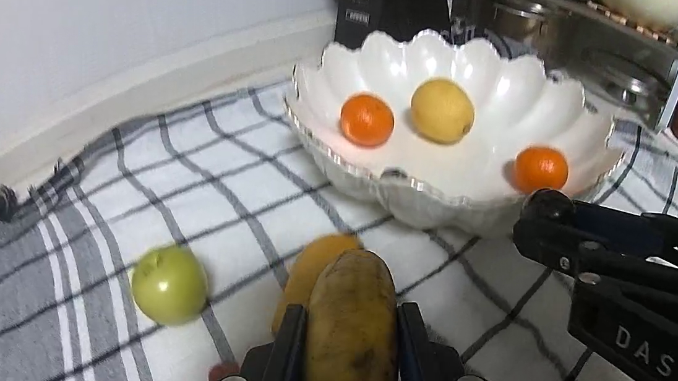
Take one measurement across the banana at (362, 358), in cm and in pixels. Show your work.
Real span ≈ 2.5 cm
Endpoints: (305, 356), (397, 360)
Apparent span = √((397 − 305)² + (360 − 356)²) = 92 px
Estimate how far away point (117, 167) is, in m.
0.334
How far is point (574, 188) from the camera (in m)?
0.264
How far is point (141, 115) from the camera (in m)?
0.403
